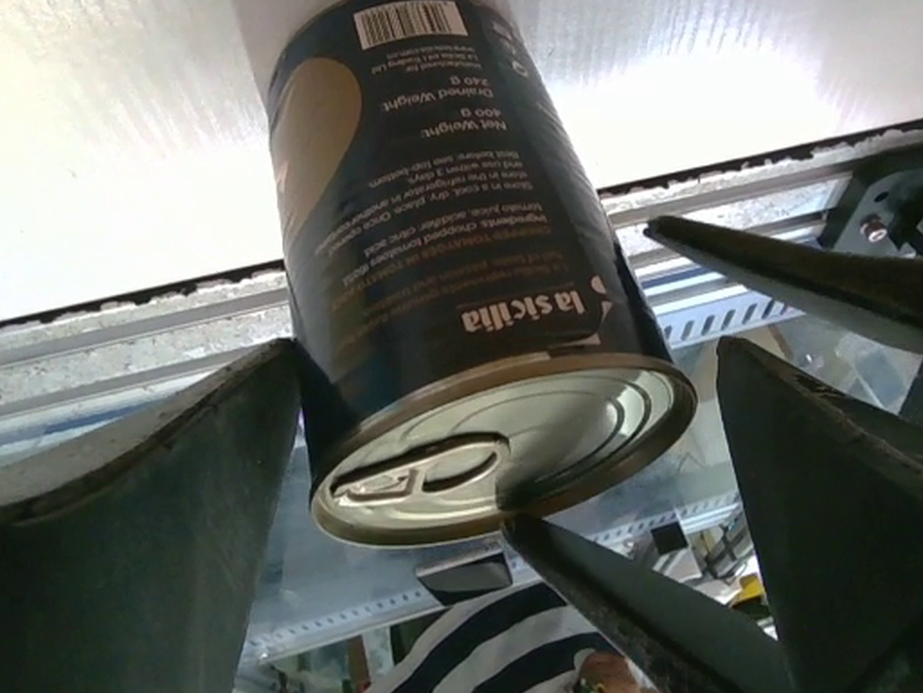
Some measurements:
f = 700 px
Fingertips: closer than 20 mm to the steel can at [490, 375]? no
